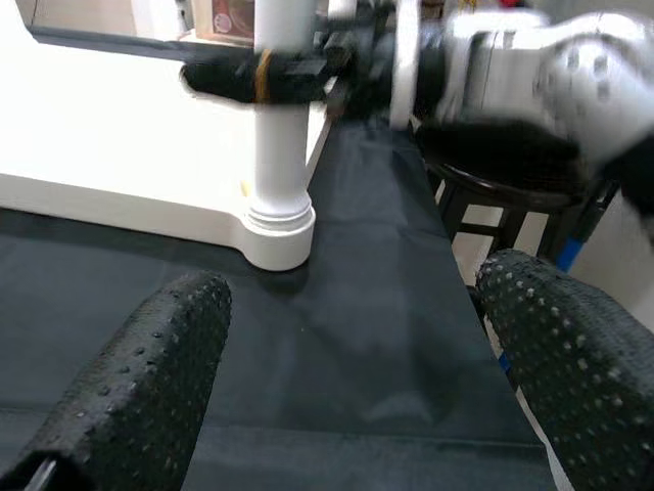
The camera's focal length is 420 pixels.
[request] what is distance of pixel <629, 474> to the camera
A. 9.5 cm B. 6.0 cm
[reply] B
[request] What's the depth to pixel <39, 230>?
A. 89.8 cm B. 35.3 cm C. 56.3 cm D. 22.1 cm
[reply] B
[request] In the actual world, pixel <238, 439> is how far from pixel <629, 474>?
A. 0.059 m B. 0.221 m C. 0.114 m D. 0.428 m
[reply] B
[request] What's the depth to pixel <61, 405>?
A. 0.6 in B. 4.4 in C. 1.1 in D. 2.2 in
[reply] D
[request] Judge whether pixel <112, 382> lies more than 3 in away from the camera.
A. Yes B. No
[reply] B
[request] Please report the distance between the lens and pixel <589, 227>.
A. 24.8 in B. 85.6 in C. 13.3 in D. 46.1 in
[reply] A
